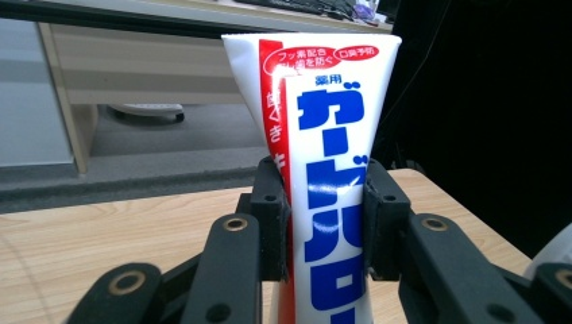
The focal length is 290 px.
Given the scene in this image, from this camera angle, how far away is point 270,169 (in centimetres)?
9.3

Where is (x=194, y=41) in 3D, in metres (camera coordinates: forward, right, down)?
(1.115, -0.344, -0.461)

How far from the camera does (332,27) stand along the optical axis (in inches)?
49.45

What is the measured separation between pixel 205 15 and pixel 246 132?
0.769 meters

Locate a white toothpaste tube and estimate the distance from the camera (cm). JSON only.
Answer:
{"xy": [324, 168], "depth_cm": 8.5}

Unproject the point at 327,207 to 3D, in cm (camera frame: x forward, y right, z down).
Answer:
(8.5, 1.2, 1.3)

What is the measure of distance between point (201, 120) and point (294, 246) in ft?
5.725

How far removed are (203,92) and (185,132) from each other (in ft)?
1.357

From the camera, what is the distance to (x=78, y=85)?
1.055 metres

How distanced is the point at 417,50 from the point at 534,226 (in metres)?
0.660

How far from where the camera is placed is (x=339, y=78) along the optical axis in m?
0.084

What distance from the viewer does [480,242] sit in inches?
15.88

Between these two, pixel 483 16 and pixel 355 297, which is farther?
pixel 483 16

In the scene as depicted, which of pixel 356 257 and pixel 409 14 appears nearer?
pixel 356 257

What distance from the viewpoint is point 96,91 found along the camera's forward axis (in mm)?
1088

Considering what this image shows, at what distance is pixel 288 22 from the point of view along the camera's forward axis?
114.1 centimetres

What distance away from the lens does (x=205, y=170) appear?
133.6 cm

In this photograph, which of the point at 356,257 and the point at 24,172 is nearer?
the point at 356,257
